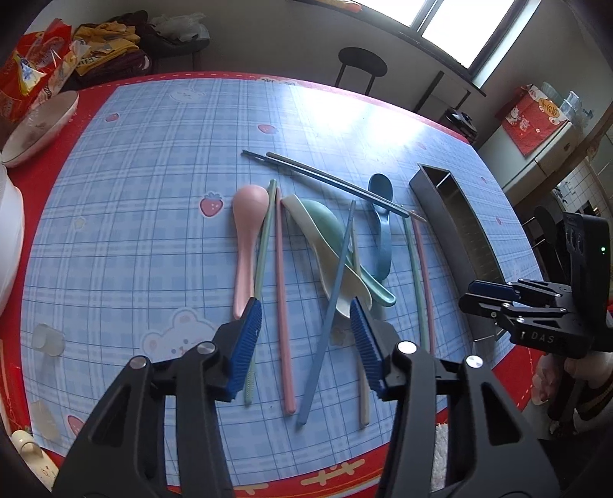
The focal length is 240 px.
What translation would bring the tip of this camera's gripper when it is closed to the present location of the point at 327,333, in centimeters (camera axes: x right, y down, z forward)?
(1.9, 4.3, 7.0)

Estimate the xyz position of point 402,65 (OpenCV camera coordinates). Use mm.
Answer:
(567, -1067, 1009)

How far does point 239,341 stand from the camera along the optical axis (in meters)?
0.080

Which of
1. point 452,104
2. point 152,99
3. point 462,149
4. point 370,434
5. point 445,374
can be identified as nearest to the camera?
point 445,374

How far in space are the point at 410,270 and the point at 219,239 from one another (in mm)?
220

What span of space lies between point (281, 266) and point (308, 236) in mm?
39

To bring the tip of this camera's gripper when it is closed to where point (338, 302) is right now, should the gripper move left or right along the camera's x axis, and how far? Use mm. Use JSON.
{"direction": "right", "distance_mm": 29}

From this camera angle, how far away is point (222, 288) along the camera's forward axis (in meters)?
0.194

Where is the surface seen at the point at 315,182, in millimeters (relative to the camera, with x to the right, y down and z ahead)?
(11, -80, 288)

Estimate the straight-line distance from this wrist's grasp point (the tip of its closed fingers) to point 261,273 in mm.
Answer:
87

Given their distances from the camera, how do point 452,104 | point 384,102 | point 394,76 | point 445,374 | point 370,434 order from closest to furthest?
point 445,374 < point 370,434 < point 384,102 < point 394,76 < point 452,104

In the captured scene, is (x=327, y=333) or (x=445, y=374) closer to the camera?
(x=445, y=374)

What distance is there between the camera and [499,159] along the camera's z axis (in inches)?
53.84

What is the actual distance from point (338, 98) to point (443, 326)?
0.481 metres

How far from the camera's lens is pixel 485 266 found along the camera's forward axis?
0.304 m

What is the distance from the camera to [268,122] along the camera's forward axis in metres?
0.325

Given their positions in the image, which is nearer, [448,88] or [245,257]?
[245,257]

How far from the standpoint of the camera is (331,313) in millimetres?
198

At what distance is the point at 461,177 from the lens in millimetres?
464

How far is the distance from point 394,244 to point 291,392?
0.676 feet

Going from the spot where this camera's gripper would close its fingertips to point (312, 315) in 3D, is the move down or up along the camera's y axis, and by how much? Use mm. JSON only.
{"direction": "down", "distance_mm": 29}

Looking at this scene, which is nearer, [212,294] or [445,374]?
[445,374]

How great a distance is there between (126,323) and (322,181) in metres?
0.261

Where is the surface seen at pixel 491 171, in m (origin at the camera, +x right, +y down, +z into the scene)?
(1.570, -0.636, 1.477)

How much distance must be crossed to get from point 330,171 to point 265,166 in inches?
3.48

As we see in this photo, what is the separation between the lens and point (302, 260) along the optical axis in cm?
23.2

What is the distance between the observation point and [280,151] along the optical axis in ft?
0.978
